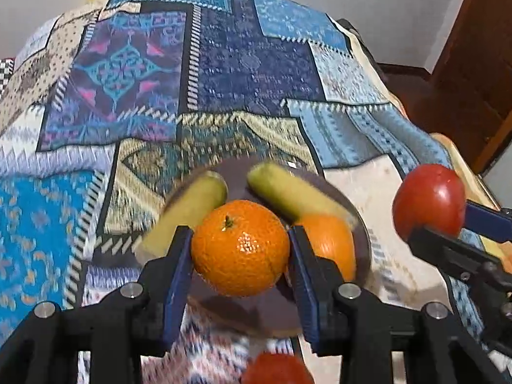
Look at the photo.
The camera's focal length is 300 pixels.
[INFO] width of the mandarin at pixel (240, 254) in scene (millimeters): 35
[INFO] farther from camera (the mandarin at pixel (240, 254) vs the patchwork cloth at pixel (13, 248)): patchwork cloth
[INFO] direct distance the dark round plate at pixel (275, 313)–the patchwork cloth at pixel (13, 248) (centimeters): 24.7
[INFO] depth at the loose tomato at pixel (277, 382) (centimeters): 14.4
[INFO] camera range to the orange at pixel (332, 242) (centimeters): 20.2
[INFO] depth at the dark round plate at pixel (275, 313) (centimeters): 20.8
